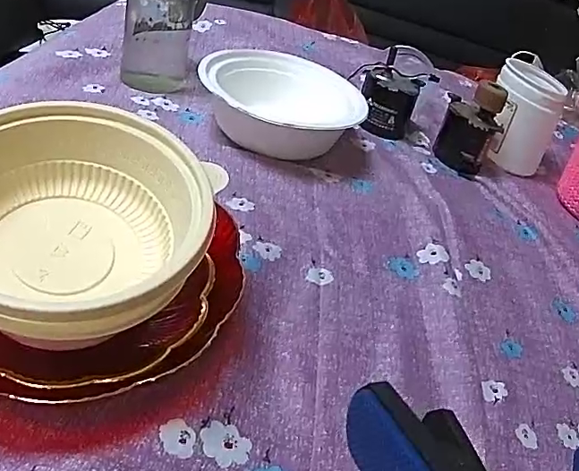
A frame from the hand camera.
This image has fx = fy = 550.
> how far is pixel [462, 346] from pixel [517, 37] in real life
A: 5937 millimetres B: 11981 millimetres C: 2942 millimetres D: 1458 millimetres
D
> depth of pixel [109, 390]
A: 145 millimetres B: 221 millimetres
B
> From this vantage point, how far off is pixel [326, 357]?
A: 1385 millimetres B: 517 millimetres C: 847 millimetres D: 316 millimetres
D
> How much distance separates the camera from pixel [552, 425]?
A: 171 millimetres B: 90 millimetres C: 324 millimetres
C
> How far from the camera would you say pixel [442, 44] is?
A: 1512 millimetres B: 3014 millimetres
A
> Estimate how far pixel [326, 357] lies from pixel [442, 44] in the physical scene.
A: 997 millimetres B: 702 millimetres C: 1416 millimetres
C
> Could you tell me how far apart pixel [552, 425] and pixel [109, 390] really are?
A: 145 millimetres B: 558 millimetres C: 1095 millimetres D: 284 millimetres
D
